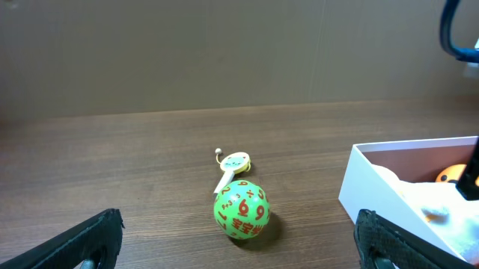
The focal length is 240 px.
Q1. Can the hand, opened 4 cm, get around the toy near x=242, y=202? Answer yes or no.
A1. No.

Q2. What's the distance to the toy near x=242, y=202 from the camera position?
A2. It's 25.8 cm away.

